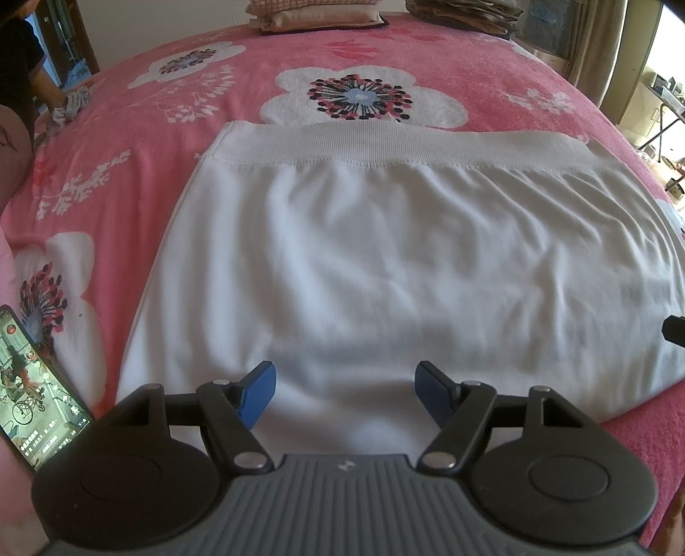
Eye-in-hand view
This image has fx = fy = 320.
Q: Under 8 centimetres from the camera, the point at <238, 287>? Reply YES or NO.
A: NO.
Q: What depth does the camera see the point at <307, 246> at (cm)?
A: 20.9 centimetres.
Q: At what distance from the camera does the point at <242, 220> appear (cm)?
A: 21.6 centimetres.
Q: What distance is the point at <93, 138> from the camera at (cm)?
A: 34.0 centimetres.
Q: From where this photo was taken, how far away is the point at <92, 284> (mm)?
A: 213 millimetres.
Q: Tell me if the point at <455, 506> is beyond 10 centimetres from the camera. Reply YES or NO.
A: NO.
